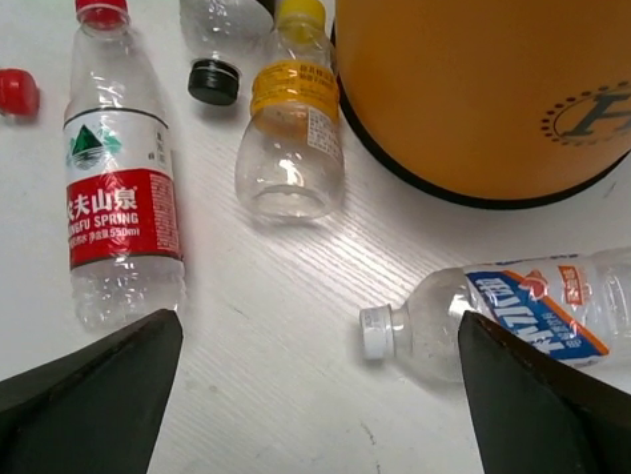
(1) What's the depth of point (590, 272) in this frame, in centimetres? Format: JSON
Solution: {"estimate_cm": 27.4}
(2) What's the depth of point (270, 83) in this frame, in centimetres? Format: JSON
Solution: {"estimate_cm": 32.1}
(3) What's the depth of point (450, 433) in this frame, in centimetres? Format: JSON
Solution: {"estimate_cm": 31.7}
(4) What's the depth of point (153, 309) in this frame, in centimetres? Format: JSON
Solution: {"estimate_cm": 29.6}
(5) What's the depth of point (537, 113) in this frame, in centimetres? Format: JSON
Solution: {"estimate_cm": 22.5}
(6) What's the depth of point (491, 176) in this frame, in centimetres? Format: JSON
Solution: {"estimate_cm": 30.2}
